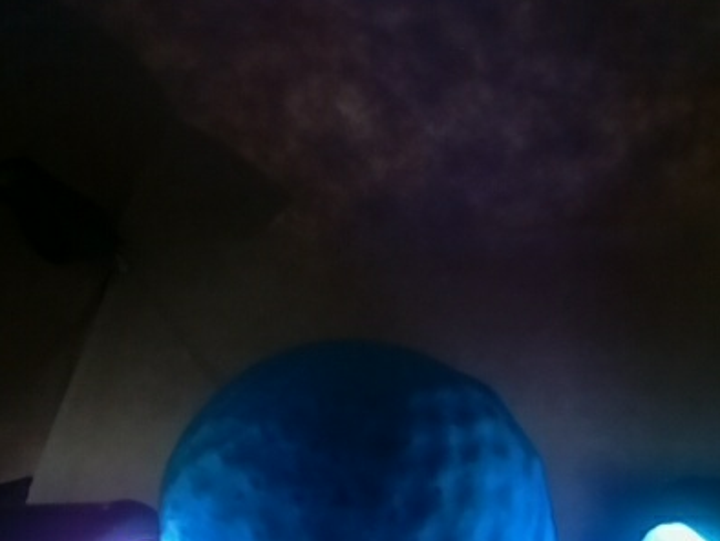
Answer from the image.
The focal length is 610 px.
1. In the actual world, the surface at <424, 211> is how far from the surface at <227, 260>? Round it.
Approximately 3 cm
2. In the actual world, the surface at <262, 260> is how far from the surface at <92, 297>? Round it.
Approximately 3 cm
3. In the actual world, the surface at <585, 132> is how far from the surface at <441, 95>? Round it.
Approximately 2 cm
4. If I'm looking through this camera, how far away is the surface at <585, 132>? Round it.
Approximately 8 cm
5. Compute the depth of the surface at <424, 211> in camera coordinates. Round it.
Approximately 9 cm
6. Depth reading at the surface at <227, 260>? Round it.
Approximately 10 cm
